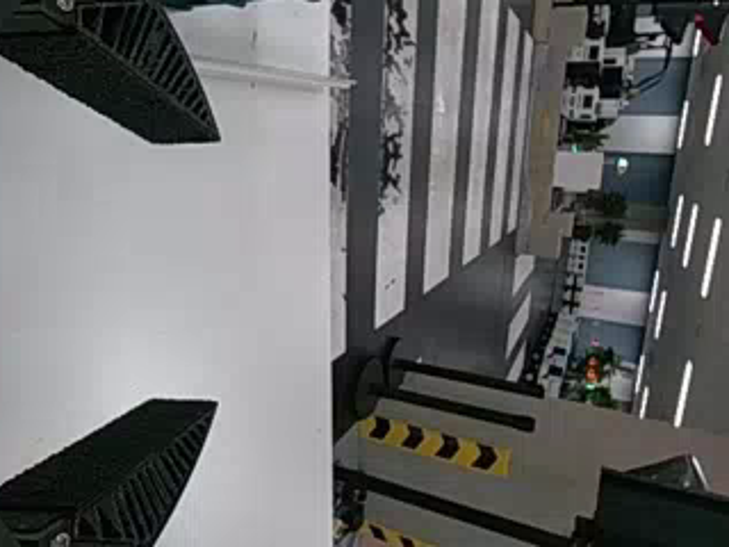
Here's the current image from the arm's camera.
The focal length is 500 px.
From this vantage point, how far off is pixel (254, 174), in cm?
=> 49.9 centimetres or so.
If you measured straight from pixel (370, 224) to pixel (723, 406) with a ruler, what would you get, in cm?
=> I get 546.4 centimetres.
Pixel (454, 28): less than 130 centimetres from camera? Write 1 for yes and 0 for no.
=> 0
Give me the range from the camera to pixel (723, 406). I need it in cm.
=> That's 550.0 centimetres.
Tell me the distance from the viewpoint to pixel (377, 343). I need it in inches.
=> Close to 108.2 inches.
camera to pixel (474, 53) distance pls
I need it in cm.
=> 361.6 centimetres, roughly.
